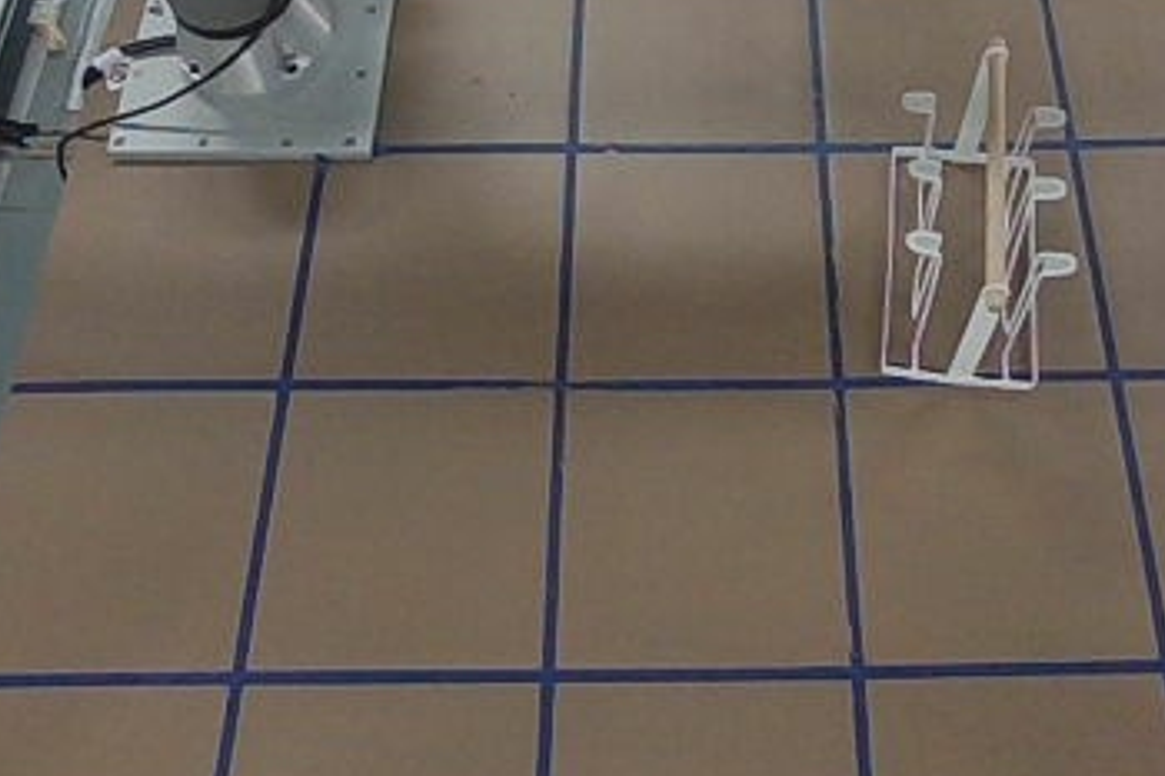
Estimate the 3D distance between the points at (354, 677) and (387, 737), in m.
0.052
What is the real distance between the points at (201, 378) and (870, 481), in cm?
58.0
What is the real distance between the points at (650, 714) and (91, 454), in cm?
51.5
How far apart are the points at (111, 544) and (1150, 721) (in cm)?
82.9
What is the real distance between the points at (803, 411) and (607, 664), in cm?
26.1
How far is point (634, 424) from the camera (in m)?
1.047
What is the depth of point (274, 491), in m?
1.020
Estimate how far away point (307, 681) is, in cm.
94.8
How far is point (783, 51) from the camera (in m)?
1.235
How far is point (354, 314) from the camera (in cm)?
109.7
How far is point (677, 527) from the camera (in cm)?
100.1
